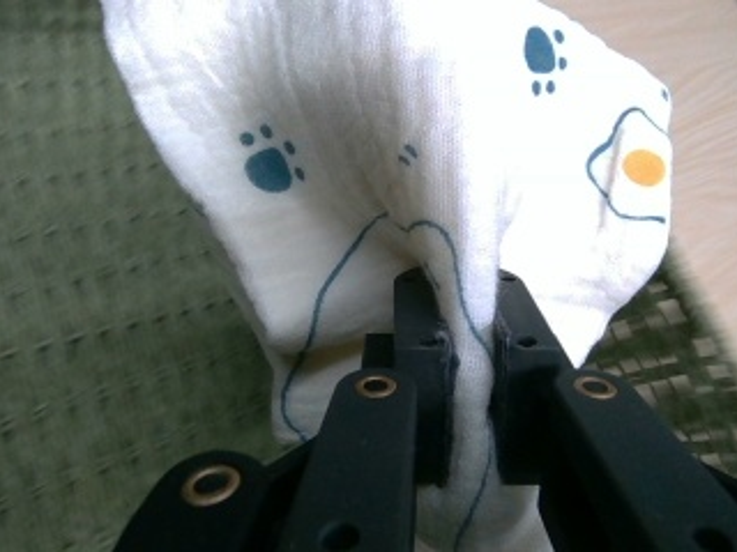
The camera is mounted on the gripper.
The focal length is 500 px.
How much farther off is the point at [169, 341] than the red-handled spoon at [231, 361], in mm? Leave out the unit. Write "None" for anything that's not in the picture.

None

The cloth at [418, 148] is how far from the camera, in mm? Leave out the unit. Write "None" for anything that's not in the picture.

88

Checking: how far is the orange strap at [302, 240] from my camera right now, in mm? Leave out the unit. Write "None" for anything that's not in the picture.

None

